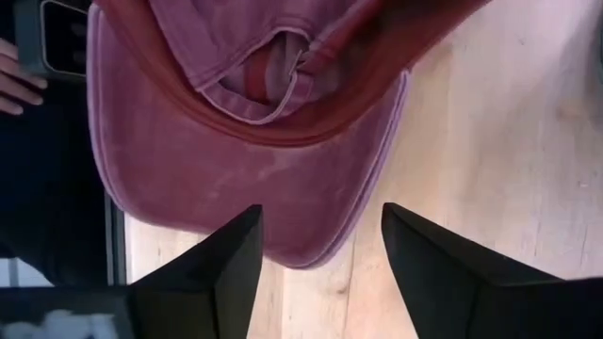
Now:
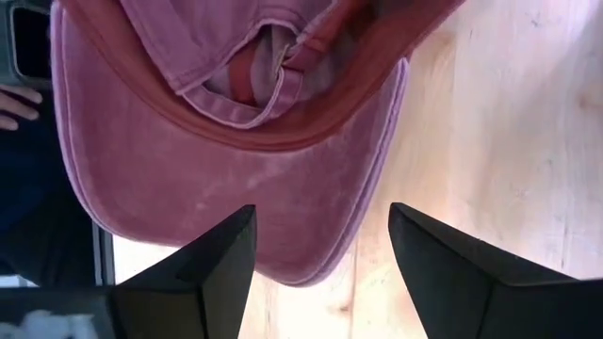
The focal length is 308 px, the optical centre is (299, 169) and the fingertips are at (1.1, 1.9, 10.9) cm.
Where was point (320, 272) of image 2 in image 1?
[322, 257]
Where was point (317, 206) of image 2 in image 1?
[323, 198]
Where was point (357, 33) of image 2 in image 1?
[365, 42]
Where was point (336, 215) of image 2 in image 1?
[340, 206]
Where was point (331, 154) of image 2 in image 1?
[337, 151]
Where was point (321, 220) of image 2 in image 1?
[326, 211]
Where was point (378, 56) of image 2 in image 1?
[383, 66]
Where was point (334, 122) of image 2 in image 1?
[341, 122]
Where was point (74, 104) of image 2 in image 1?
[106, 99]
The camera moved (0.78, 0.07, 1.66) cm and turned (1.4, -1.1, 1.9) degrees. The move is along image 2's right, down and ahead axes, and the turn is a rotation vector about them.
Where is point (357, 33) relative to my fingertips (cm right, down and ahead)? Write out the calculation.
Match in image 1: (365, 42)
Lens distortion: small
Without the rotation = (365, 42) rotated by (-1.4, 1.1, -1.9) degrees = (366, 48)
Shift in y = 48 - 33 = 15 px
Pixels from centre = 48 - 169 = -121 px
Depth = (focal length · move down - pixels from centre · move ahead) / shift = (308 · 0.07 - (-121) · 1.66) / 15 = (21.56 - (-200.86)) / 15 = 222.42 / 15 = 14.8 cm
Right of the camera = (x - centre x) · depth / focal length = (357 - 299) · 14.8 / 308 = 2.8 cm
Down from the camera = (y - centre y) · depth / focal length = (33 - 169) · 14.8 / 308 = -6.5 cm
Offset = (right, down, depth) - fingertips = (2.8, -6.5, 14.8) - (1.1, 1.9, 10.9) = (1.7, -8.4, 3.9) cm
Is that point where the fingertips would close? no
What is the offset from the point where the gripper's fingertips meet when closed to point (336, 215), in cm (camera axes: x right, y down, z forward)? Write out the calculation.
Match in image 1: (340, 206)
Lens distortion: small, but the parallax is too slight for a reliable depth
Depth ≈ 14.8 cm
Right of the camera = (x - centre x) · depth / focal length = (336 - 299) · 14.8 / 308 = 1.8 cm
Down from the camera = (y - centre y) · depth / focal length = (215 - 169) · 14.8 / 308 = 2.2 cm
Offset = (right, down, depth) - fingertips = (1.8, 2.2, 14.8) - (1.1, 1.9, 10.9) = (0.7, 0.3, 3.9) cm
Is that point where the fingertips would close? no
